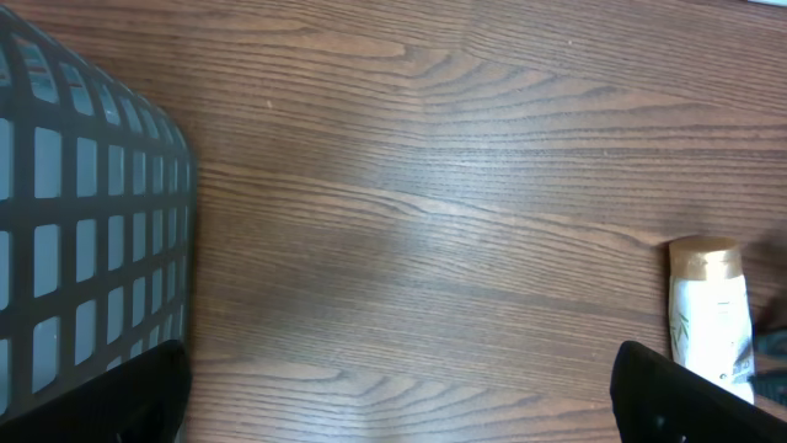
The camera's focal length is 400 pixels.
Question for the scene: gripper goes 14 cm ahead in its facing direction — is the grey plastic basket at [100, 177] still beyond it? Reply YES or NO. NO.
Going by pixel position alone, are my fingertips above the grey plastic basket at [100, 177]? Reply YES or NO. NO.
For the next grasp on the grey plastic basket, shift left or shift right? Left.
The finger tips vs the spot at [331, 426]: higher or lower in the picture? Higher.
